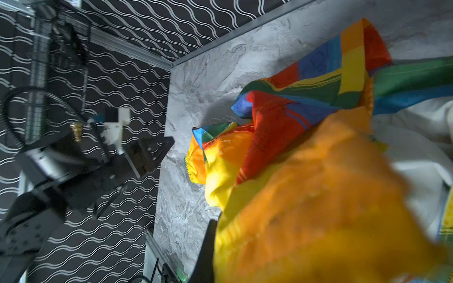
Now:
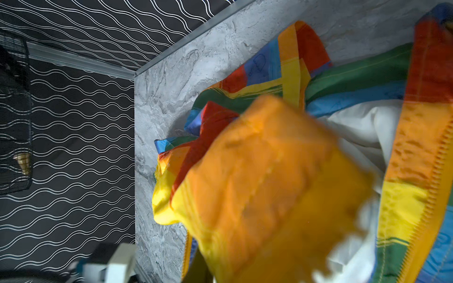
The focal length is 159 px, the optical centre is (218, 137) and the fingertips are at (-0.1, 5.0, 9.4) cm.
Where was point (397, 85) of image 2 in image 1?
out of view
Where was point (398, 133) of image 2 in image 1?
out of view
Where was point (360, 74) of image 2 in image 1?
[430, 73]
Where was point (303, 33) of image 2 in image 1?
[369, 31]
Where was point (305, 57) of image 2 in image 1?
[368, 55]
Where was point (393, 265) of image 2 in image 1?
out of view
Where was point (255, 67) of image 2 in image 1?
[310, 63]
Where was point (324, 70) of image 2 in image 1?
[388, 68]
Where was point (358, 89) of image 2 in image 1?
[428, 87]
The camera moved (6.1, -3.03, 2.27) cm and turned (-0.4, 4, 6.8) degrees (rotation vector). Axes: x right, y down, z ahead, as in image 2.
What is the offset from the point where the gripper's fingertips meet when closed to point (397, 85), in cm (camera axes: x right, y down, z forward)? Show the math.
In image 1: out of view, so can't triangulate
Depth by eye ≈ 13.8 cm
Right of the camera ≈ 15.6 cm
Down from the camera ≈ -4.3 cm
Offset = (right, down, depth) − fingertips = (15.6, -4.3, 13.8) − (-0.1, 5.0, 9.4) = (15.7, -9.3, 4.4) cm
Would closing now pinch that exact spot? no
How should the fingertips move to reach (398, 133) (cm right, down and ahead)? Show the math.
In image 1: out of view, so can't triangulate
Depth by eye ≈ 11.5 cm
Right of the camera = (x − centre x) × depth ÷ focal length = (398 − 218) × 11.5 ÷ 159 = 13.0 cm
Down from the camera = (y − centre y) × depth ÷ focal length = (133 − 137) × 11.5 ÷ 159 = -0.3 cm
Offset = (right, down, depth) − fingertips = (13.0, -0.3, 11.5) − (-0.1, 5.0, 9.4) = (13.1, -5.3, 2.1) cm
Would closing now pinch that exact spot? no
